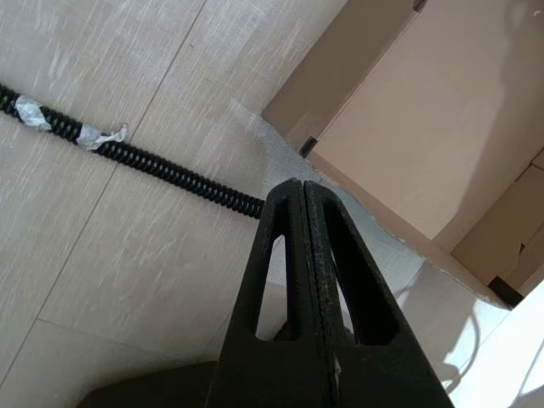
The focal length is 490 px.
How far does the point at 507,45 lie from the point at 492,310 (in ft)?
1.066

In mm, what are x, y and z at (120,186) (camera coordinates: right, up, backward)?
(-158, 18, -498)

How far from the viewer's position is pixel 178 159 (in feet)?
1.632

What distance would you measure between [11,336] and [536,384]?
0.731m

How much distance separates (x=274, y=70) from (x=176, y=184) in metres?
0.152

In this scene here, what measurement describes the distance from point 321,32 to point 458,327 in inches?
15.82

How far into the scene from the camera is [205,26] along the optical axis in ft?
1.492

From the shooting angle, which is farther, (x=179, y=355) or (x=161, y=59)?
(x=179, y=355)

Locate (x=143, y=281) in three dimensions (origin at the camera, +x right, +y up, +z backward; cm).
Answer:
(-15.0, -8.9, -55.2)

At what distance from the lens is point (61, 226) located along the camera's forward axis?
0.500 m

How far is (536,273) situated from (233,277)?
0.324m

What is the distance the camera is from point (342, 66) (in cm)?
42.4

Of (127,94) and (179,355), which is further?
(179,355)

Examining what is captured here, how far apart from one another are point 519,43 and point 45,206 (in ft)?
1.713

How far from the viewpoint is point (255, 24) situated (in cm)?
46.7

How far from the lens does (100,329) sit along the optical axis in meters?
0.564

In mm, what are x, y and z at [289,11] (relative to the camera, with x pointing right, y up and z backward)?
(16, 186, -471)

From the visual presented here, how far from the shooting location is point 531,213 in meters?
0.516

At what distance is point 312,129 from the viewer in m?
0.406

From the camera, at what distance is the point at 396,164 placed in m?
0.537
